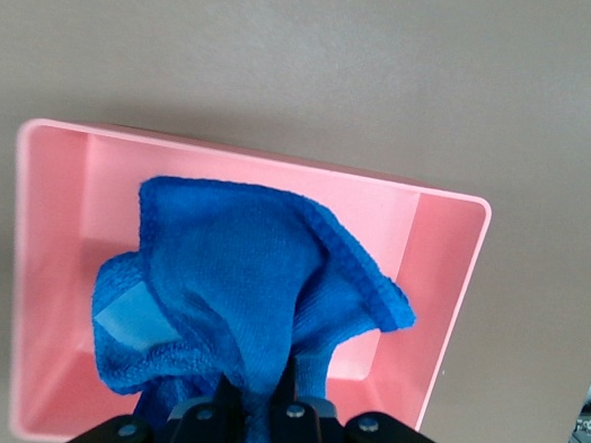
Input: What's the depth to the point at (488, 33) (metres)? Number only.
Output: 0.379
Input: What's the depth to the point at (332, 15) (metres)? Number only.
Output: 0.358
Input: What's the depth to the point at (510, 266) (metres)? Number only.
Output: 0.452
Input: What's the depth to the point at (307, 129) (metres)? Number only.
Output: 0.383
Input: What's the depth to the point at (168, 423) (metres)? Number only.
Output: 0.121
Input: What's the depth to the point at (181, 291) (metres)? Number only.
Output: 0.153
